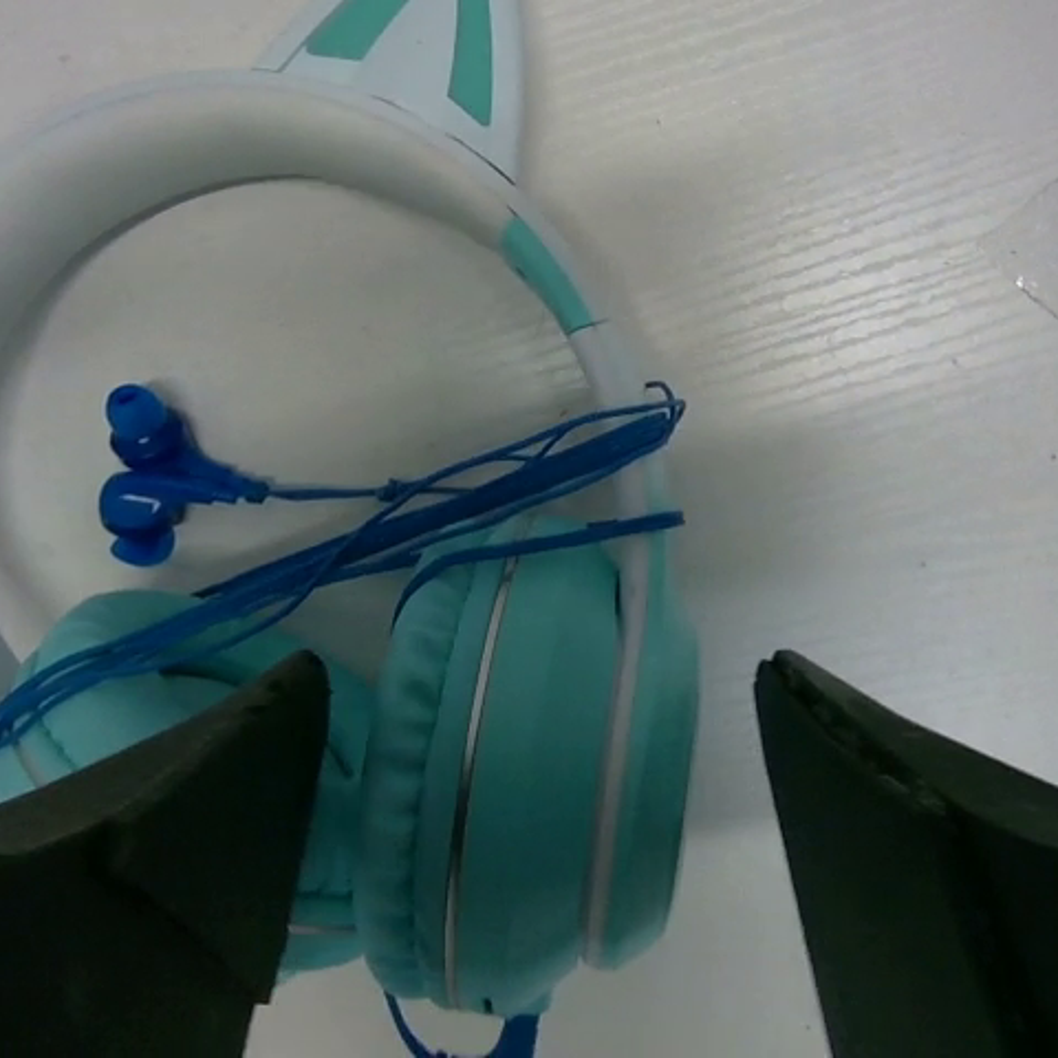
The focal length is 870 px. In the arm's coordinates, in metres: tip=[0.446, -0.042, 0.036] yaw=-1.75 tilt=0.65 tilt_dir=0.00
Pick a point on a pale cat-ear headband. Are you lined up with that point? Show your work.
Pale cat-ear headband: pixel (234, 155)
Going straight down, the gripper lands at: (541, 671)
Error right in the image ≈ -0.067 m
Error up in the image ≈ 0.093 m
Image right, in the arm's axes = (cos(yaw), sin(yaw)) = (cos(-1.75), sin(-1.75)) = (-0.178, -0.984)
Image up, in the arm's axes = (-sin(yaw), cos(yaw)) = (0.984, -0.178)
Move = error right · image right + error up · image up = -0.067 · (-0.178, -0.984) + 0.093 · (0.984, -0.178) = (0.103, 0.049) m
Goal = tip + move = (0.446, -0.042) + (0.103, 0.049) = (0.549, 0.007) m
Length of the move = √(0.103² + 0.049²) = 0.114 m
Lined up (within 0.02 m)? 0.114 ≥ 0.02, so no
